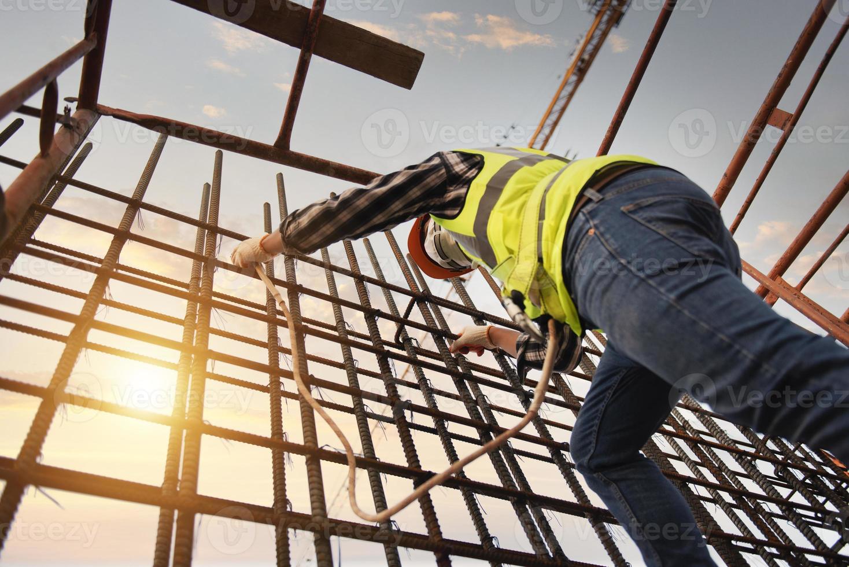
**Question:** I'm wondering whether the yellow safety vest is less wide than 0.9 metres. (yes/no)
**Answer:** yes

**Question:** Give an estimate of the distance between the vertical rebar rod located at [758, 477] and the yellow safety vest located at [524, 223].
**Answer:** roughly 1.80 metres

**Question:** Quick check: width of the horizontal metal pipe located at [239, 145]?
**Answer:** roughly 0.06 metres

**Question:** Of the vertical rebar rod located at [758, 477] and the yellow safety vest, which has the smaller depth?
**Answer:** the yellow safety vest

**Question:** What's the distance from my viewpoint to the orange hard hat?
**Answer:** roughly 1.67 metres

